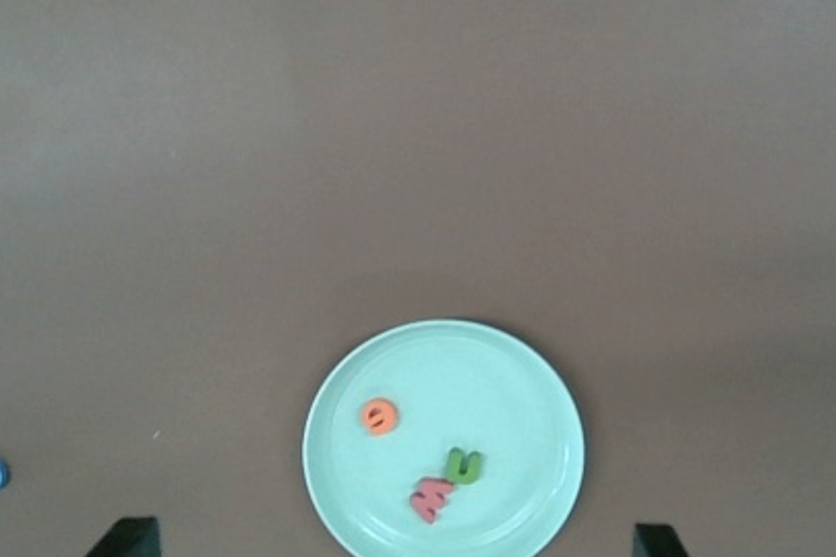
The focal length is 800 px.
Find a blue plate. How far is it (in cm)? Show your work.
Pixel: (466, 386)
Endpoints: (303, 453), (582, 453)
Size in pixels = 582 − 303 = 279 px
True size ≈ 19.7 cm
Distance = focal length × true size ÷ size in pixels = 800 × 19.7 ÷ 279 = 56.5 cm
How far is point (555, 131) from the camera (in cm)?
55.6
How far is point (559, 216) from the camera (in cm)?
56.4
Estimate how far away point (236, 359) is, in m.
0.584
